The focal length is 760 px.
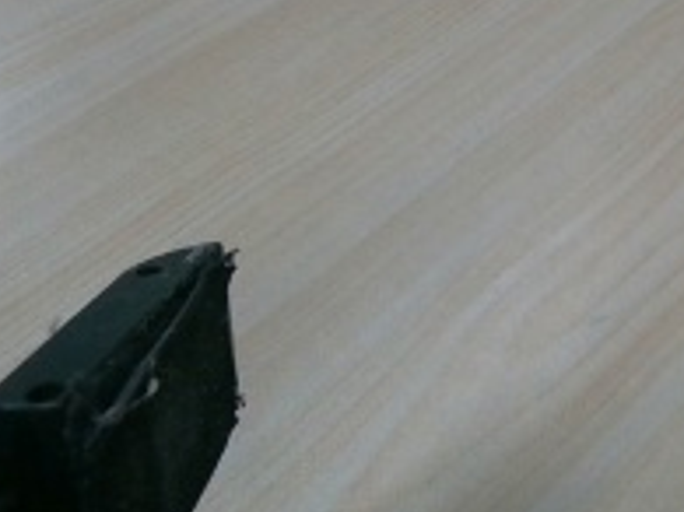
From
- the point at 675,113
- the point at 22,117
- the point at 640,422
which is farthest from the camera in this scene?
the point at 22,117

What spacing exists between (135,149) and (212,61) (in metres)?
0.035

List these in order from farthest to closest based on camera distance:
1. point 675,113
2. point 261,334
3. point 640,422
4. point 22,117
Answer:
point 22,117 → point 675,113 → point 261,334 → point 640,422

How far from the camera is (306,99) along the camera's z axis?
200mm

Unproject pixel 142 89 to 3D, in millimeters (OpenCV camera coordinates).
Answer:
(-51, -44, 208)

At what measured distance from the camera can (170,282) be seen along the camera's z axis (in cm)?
8.7

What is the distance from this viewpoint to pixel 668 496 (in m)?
0.132

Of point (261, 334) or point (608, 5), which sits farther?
point (608, 5)

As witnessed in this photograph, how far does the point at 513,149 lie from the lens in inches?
7.21

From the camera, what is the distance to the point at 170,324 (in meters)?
0.083

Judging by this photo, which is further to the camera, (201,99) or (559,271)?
(201,99)

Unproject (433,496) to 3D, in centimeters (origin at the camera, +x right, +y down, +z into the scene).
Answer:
(1.7, 4.3, 13.8)

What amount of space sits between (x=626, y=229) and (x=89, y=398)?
0.427 ft

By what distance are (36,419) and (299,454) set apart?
85mm

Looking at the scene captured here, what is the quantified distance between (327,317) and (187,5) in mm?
115

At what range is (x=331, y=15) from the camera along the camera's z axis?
218mm

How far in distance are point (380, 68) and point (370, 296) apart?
0.072m

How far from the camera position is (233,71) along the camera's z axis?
20.8cm

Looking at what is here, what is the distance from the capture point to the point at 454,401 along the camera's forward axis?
14.8 centimetres

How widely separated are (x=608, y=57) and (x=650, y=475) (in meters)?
0.116

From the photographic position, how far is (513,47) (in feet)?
0.670

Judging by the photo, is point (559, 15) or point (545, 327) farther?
point (559, 15)

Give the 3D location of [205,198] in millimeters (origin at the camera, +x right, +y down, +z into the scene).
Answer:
(-31, -14, 184)
